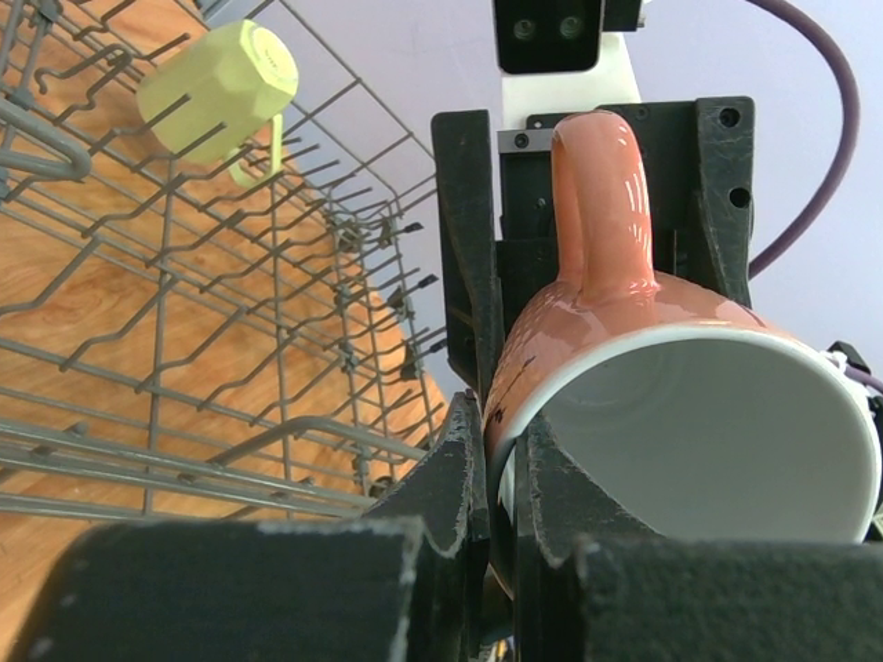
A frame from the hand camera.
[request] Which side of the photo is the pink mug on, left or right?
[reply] Right
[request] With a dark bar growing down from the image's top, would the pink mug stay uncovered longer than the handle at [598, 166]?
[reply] Yes
